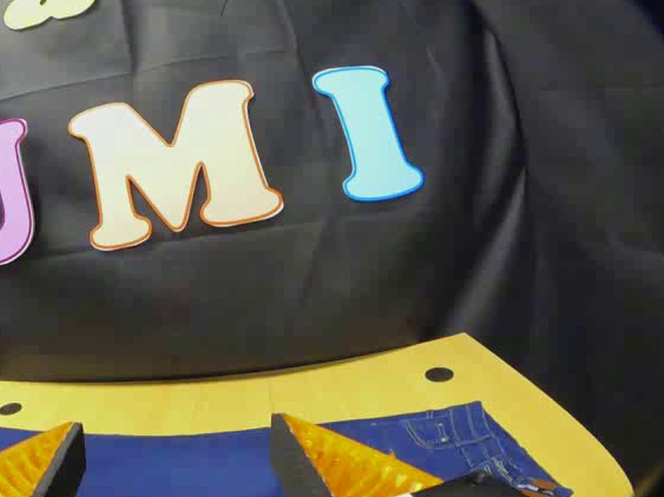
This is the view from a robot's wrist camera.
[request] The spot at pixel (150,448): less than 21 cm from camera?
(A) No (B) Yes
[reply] (A)
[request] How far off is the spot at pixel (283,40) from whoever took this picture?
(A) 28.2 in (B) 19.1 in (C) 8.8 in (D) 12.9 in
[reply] (A)
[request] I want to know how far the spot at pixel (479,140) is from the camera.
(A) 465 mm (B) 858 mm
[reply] (B)
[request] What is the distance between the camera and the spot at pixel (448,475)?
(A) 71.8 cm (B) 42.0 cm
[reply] (B)
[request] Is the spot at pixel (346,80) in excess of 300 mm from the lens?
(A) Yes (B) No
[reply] (A)
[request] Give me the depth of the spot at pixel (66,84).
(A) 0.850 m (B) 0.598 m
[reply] (B)
